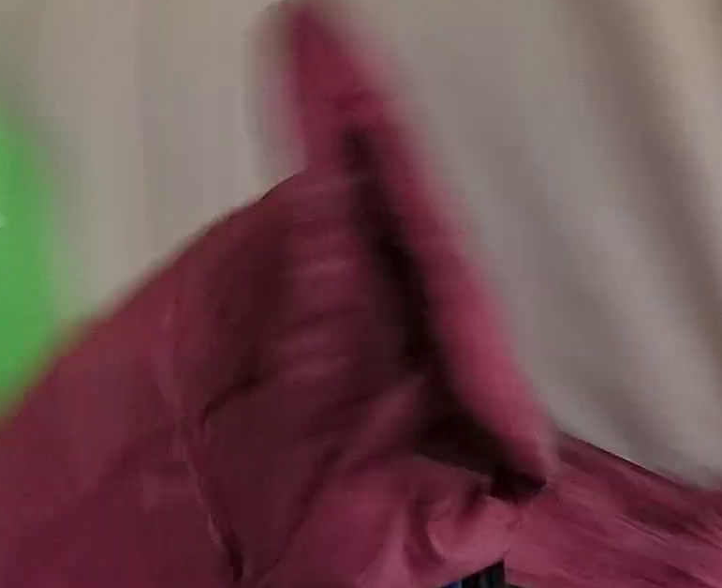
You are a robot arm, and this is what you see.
Of the surface at <211, 170> and the surface at <570, 166>, which one is farther from the camera?

The surface at <211, 170>

How far does the camera sit from the surface at <201, 82>?

363 mm

how far away is the surface at <661, 266> from the camera in this shot

323 mm

How far is the surface at <228, 119> from where the picture was taken?

369 mm

